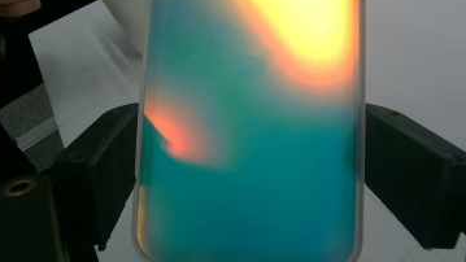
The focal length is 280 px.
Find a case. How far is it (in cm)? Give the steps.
Location: (252, 112)
Endpoints: (140, 106), (364, 106)
Apparent size = 364 - 140 = 224 px
Real size ≈ 6.5 cm
Depth = focal length * real size / apparent size = 280 * 6.5 / 224 = 8.1 cm
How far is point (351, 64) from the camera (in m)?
0.083
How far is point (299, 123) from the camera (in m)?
0.081
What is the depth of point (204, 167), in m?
0.081
